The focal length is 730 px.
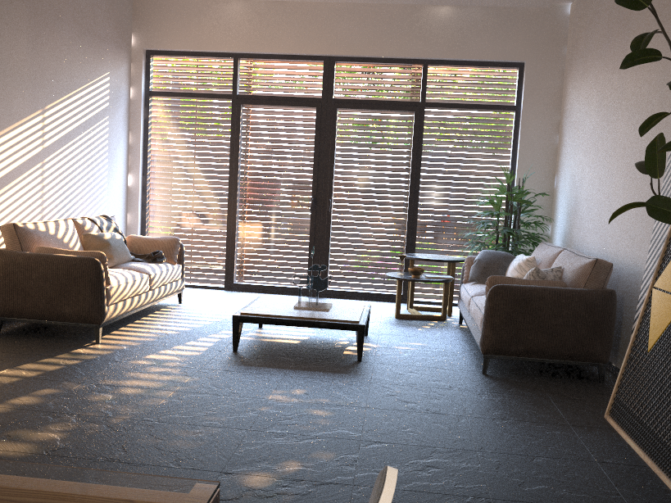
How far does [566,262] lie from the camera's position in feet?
19.2

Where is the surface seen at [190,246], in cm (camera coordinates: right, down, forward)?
(-184, -7, 915)

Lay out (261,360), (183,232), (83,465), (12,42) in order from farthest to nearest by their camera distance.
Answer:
(183,232) → (12,42) → (261,360) → (83,465)

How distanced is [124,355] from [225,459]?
2196mm

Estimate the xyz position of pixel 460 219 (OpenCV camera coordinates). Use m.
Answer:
(1.51, -0.39, 8.82)

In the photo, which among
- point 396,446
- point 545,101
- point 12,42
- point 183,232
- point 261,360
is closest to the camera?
point 396,446

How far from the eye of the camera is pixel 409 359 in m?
5.80

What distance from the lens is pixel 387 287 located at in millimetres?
8966

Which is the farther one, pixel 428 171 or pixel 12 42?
pixel 428 171

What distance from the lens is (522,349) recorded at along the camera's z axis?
536cm

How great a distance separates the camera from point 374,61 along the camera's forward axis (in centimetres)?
871

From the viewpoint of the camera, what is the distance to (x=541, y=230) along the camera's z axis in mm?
8585

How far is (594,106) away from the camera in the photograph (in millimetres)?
6992

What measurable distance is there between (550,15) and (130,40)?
16.2 ft

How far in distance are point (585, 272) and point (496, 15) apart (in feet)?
13.7

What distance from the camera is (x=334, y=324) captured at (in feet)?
18.4

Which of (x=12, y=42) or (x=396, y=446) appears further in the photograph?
(x=12, y=42)

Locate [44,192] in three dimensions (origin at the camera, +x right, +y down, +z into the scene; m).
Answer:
(-2.77, -0.57, 6.87)

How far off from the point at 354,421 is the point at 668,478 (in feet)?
5.30

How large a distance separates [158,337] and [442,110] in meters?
4.56

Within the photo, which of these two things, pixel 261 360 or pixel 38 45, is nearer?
pixel 261 360

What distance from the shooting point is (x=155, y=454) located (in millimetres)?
3424

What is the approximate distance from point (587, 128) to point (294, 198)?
3.52 metres
